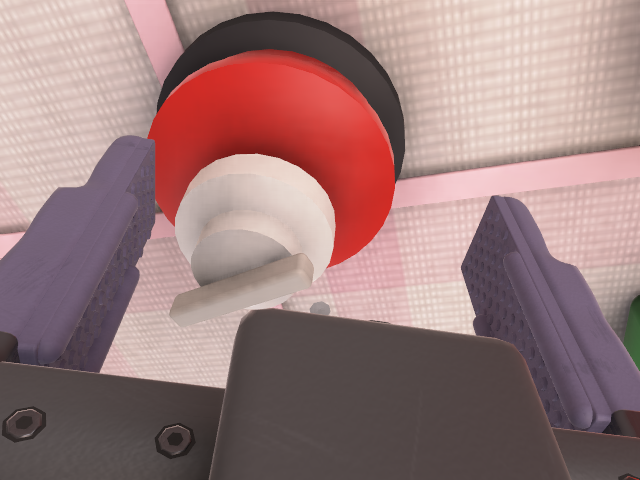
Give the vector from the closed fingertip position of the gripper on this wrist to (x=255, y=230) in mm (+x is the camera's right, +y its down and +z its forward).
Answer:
(-20, 6, 7)

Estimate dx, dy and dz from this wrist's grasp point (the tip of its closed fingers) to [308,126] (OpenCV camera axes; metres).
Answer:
(-0.004, -0.030, 0.030)

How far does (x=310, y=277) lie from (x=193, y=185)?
53 millimetres

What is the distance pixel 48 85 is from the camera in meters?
0.238

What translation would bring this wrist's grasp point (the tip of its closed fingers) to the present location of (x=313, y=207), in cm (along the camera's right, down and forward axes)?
(-0.2, -0.1, 1.8)

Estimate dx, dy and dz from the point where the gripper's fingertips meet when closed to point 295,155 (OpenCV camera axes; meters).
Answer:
(-0.009, -0.021, 0.037)

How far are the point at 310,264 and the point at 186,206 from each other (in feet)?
0.160

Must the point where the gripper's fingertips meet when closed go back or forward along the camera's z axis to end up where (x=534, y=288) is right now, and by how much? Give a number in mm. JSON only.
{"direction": "back", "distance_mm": 36}

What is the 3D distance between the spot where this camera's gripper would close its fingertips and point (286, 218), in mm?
20

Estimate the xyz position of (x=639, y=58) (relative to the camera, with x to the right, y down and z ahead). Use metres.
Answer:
(0.125, -0.071, 0.209)

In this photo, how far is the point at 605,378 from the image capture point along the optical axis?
0.101 metres

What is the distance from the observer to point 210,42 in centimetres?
20.9

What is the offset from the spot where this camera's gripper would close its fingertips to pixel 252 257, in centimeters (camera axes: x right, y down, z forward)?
(-2.1, 1.5, 0.9)

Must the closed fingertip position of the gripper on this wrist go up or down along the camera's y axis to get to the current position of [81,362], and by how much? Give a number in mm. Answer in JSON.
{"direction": "down", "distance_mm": 34}

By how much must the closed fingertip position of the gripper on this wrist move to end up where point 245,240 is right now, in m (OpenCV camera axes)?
(-0.023, 0.010, 0.007)

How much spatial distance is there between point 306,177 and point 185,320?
61mm

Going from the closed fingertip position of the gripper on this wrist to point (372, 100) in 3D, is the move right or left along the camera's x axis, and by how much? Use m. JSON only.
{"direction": "right", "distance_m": 0.021}

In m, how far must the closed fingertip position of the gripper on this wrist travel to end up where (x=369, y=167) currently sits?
0.050

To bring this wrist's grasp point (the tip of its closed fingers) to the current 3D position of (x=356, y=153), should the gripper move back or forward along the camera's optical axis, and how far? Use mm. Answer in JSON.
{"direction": "forward", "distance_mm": 38}

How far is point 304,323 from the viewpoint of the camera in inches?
2.17
